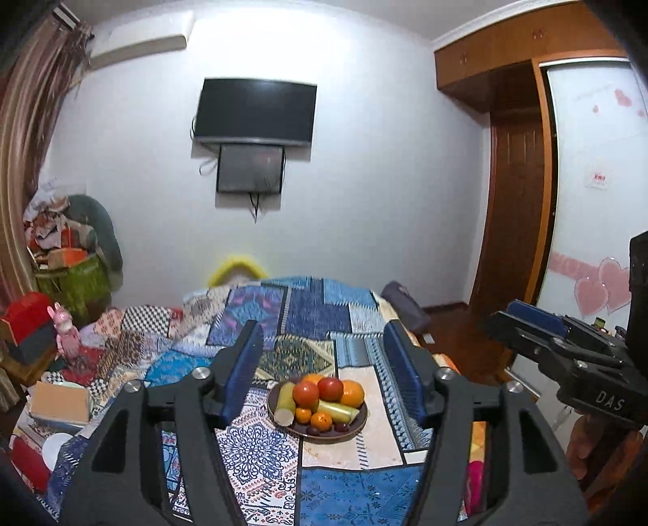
<question>Compute the depth of the patchwork quilt near x=316, y=312 in camera coordinates.</question>
<answer>0.78 m.</answer>
<question>How far back from the lens is the surface at x=435, y=330?</question>
<answer>1.88 m.</answer>
<question>How far from the camera would you say the surface at x=139, y=304 is?</question>
<answer>1.39 m.</answer>
<question>How much distance separates the camera from the wall-mounted television near x=254, y=111?</question>
<answer>1.26 m.</answer>
<question>What's the camera depth reading for the dark round plate near x=357, y=423?</question>
<answer>0.39 m.</answer>
<question>How far into the scene is the wooden door near x=517, y=209, counting from the camera?</question>
<answer>1.65 m.</answer>
